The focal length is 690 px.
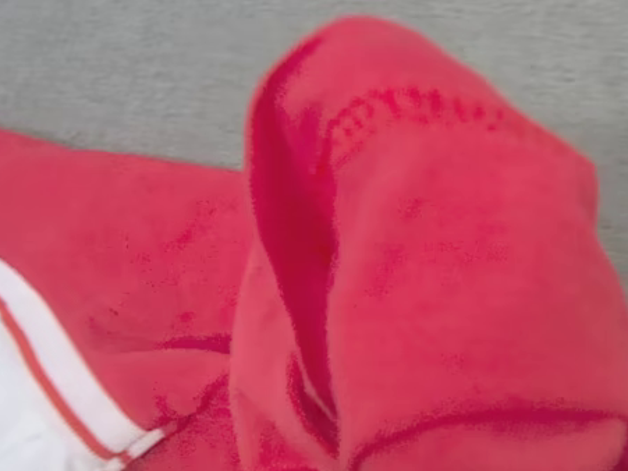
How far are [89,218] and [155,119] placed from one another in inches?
1.74

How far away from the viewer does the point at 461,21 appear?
0.218 meters

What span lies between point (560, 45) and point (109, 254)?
0.495ft

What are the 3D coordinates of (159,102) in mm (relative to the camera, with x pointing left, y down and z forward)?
(52, -44, 261)

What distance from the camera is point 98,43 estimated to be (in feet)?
0.936

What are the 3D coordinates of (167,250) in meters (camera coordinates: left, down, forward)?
(0.044, 0.006, 0.225)

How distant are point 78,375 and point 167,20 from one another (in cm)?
13.3

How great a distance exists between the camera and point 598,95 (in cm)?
19.1

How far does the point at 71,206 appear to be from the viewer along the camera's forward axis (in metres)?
0.243

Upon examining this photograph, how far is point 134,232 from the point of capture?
231mm

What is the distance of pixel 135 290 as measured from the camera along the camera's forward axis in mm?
223

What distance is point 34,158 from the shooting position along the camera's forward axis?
0.849ft

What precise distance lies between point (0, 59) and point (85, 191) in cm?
9.9

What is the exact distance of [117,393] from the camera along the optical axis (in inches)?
8.01

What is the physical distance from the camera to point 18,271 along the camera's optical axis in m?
0.239

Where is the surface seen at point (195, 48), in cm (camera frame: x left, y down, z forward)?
(3.9, -6.3, 26.2)
